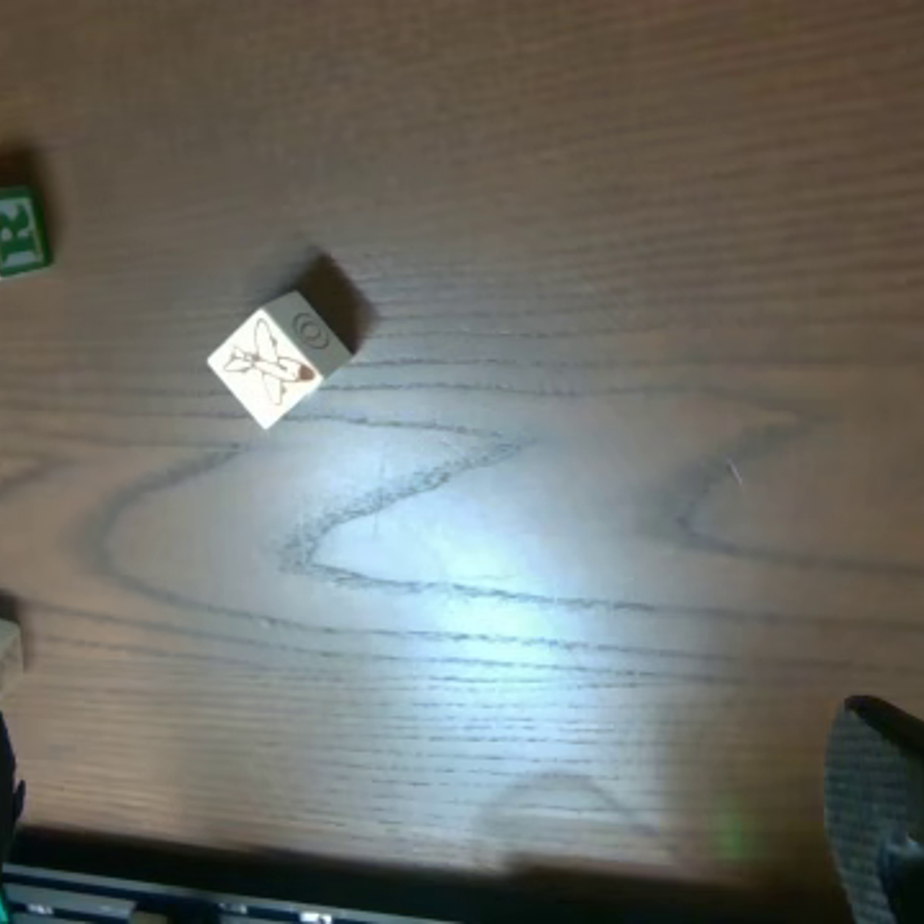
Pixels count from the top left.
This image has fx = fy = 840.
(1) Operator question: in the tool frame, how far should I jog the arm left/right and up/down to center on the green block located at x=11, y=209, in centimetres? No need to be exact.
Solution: It's 14 cm to the left and 3 cm up.
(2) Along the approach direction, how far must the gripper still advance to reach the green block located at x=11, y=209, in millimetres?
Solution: About 227 mm, forward only.
